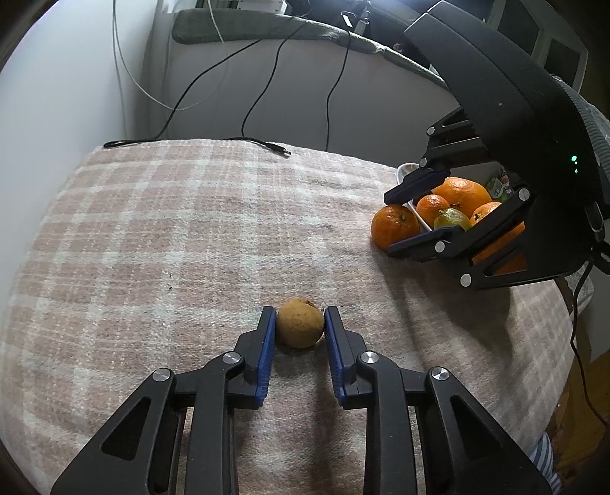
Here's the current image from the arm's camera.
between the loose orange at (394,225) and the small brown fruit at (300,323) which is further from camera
The loose orange
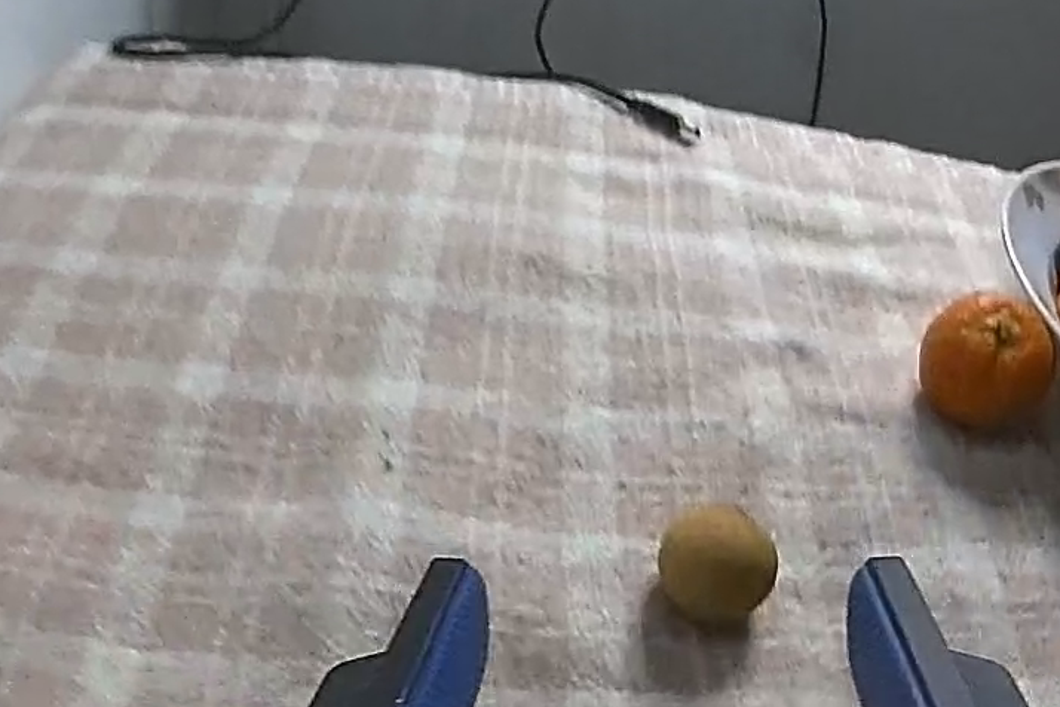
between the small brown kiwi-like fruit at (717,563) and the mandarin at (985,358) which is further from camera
The mandarin
